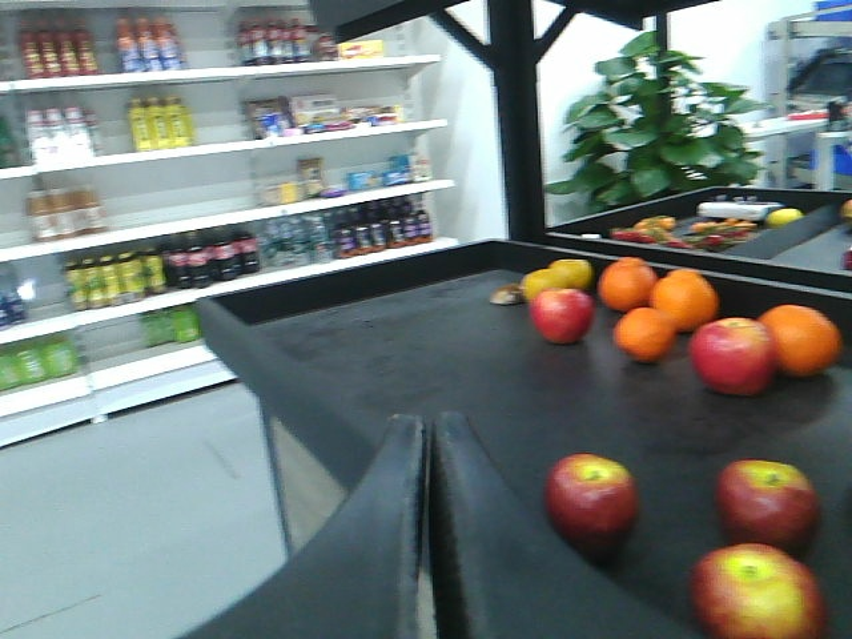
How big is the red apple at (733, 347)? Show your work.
Real span ≈ 9.4 cm
Edges: (733, 317), (733, 394)
Apparent span = 394 − 317 = 77 px
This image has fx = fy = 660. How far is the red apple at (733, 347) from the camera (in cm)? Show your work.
Depth = focal length × real span / apparent span = 660 × 9.4 / 77 = 80.6 cm
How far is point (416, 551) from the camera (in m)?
0.077
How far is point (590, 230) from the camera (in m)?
1.705
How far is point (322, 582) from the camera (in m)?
0.067
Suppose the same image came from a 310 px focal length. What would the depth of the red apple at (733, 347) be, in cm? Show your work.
Depth = focal length × real span / apparent span = 310 × 9.4 / 77 = 37.8 cm
